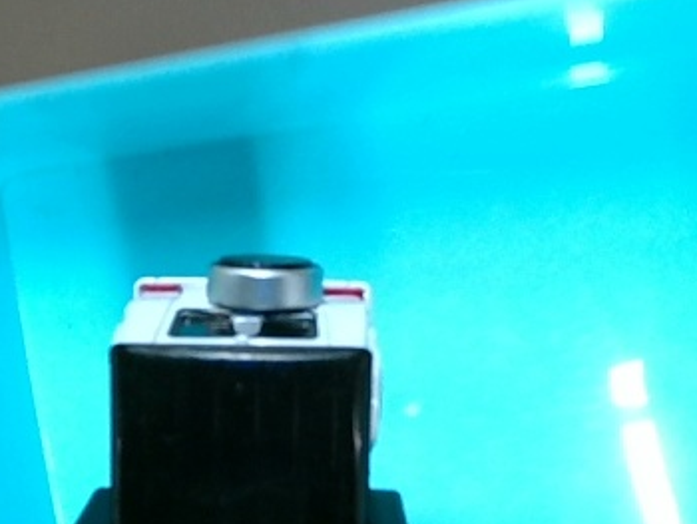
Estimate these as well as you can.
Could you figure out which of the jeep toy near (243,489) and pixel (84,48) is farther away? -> Pixel (84,48)
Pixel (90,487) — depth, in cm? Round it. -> 30 centimetres
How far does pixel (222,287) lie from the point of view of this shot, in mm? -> 131 millimetres
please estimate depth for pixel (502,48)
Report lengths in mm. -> 216 millimetres
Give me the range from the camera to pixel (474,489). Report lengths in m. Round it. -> 0.29 metres
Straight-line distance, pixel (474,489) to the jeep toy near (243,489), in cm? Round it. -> 19 centimetres
